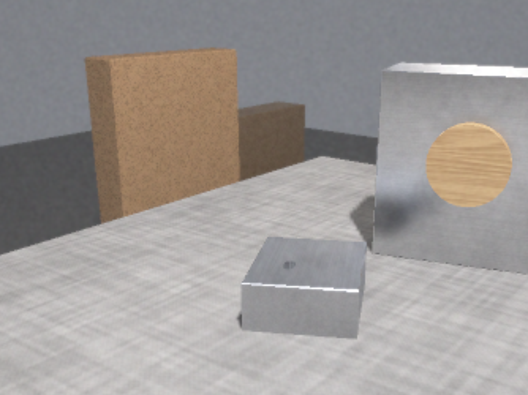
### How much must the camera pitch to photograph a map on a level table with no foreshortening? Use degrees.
approximately 74 degrees

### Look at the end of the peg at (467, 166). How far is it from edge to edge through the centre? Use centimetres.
approximately 4.5 centimetres

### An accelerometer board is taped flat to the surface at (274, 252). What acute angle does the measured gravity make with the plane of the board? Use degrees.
approximately 90 degrees

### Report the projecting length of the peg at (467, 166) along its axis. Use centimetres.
approximately 0.7 centimetres

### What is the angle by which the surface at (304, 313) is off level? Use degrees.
approximately 90 degrees

